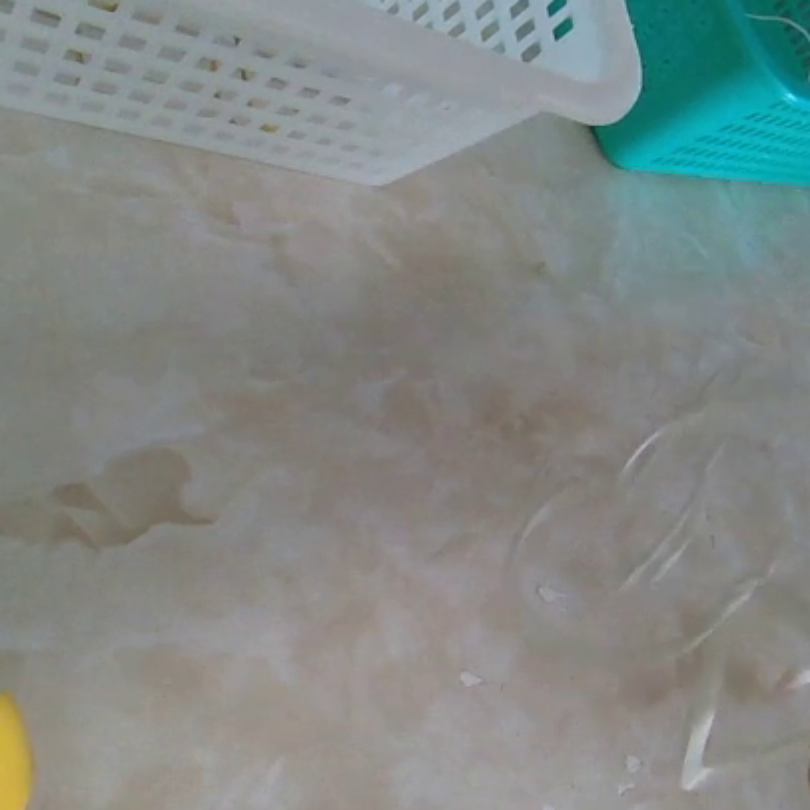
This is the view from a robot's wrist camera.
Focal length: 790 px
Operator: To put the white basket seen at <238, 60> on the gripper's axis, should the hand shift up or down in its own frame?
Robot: up
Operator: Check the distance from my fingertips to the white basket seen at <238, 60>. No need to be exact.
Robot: 19 centimeters
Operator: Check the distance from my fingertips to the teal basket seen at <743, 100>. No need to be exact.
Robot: 35 centimeters
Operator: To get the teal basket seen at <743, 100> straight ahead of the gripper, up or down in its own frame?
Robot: up
